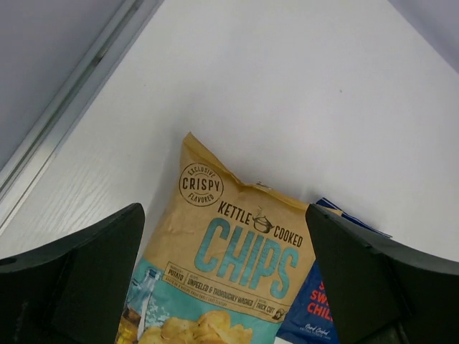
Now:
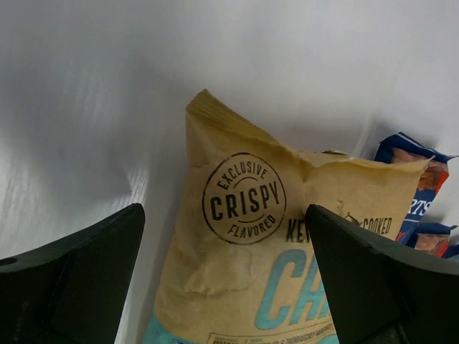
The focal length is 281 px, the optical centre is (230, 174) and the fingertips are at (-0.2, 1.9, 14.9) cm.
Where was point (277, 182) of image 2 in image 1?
[220, 182]
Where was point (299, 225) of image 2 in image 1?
[228, 206]
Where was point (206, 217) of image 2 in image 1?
[179, 186]
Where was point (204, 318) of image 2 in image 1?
[167, 249]
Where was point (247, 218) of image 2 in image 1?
[199, 192]
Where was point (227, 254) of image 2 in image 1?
[186, 209]
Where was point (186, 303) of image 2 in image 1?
[160, 238]
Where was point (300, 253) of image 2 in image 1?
[226, 223]
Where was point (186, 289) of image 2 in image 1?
[162, 229]
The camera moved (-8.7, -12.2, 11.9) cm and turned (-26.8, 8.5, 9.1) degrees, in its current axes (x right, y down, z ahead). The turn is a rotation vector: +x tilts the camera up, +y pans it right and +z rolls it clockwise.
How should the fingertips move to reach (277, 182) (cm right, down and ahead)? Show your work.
In image 1: (220, 182)
Lens distortion: small
With the camera's turn undone = (220, 182) rotated by (26.8, -8.5, -9.1) degrees = (164, 47)
Parallax in y = 47 - 182 = -135 px
Pixels from centre = 47 - 174 = -127 px
Depth = (focal length * move down - pixels from centre * move ahead) / parallax = (281 * (-12.2) - (-127) * 11.9) / (-135) = (-3428.2 - (-1511.3)) / (-135) = -1916.9 / (-135) = 14.2 cm
Right of the camera = (x - centre x) * depth / focal length = (277 - 230) * 14.2 / 281 = 2.4 cm
Down from the camera = (y - centre y) * depth / focal length = (182 - 174) * 14.2 / 281 = 0.4 cm
Offset = (right, down, depth) - fingertips = (2.4, 0.4, 14.2) - (-0.2, 1.9, 14.9) = (2.6, -1.5, -0.7) cm
Would closing now pinch that exact spot? maybe
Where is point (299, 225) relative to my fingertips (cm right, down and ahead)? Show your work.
In image 1: (228, 206)
Lens distortion: small
With the camera's turn undone = (228, 206) rotated by (26.8, -8.5, -9.1) degrees = (178, 73)
Parallax in y = 73 - 225 = -152 px
Pixels from centre = 73 - 174 = -101 px
Depth = (focal length * move down - pixels from centre * move ahead) / parallax = (281 * (-12.2) - (-101) * 11.9) / (-152) = (-3428.2 - (-1201.9)) / (-152) = -2226.3 / (-152) = 14.6 cm
Right of the camera = (x - centre x) * depth / focal length = (299 - 230) * 14.6 / 281 = 3.6 cm
Down from the camera = (y - centre y) * depth / focal length = (225 - 174) * 14.6 / 281 = 2.6 cm
Offset = (right, down, depth) - fingertips = (3.6, 2.6, 14.6) - (-0.2, 1.9, 14.9) = (3.8, 0.7, -0.3) cm
Would closing now pinch that exact spot? maybe
